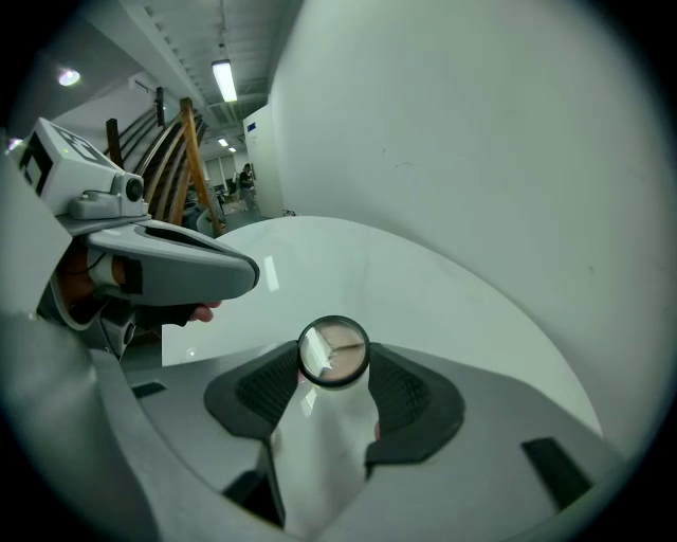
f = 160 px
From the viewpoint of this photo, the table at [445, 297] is 23 cm away.
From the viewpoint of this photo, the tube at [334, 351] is 10 cm away.
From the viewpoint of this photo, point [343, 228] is 48 cm away.
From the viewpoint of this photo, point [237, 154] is 351 cm away.
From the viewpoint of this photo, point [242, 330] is 21 cm away.
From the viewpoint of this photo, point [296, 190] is 147 cm away.
